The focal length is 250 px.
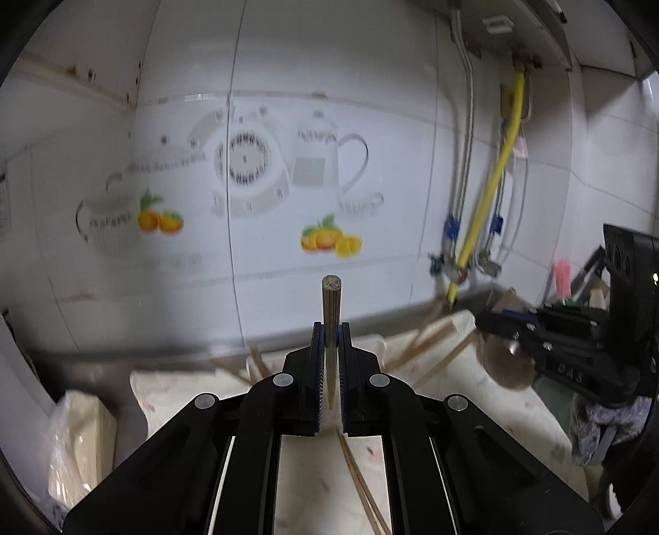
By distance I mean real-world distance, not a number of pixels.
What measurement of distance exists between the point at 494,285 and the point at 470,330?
0.498 ft

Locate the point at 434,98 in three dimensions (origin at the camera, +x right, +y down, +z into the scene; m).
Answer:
(0.176, -0.289, 0.340)

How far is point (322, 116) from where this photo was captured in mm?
294

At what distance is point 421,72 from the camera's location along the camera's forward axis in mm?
312

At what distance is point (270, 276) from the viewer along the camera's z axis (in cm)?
36.0

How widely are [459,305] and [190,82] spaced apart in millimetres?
670

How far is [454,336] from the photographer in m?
0.545

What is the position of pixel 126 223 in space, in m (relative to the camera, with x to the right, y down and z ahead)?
(-0.264, -0.054, 0.243)

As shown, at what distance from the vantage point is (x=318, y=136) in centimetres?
30.4

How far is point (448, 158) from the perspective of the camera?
40.0 centimetres

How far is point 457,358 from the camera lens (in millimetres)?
507

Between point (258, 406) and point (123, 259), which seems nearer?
point (258, 406)

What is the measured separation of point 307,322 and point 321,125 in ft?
1.004

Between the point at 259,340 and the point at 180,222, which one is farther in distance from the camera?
the point at 259,340

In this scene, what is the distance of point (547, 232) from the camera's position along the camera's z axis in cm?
44.5

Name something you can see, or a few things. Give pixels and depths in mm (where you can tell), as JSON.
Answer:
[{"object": "tiled wall", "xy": [255, 255], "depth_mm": 338}, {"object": "stick", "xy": [445, 364]}, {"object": "cloth", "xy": [508, 410], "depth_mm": 349}]

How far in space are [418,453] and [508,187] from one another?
0.671 meters

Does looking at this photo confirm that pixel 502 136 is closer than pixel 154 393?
No
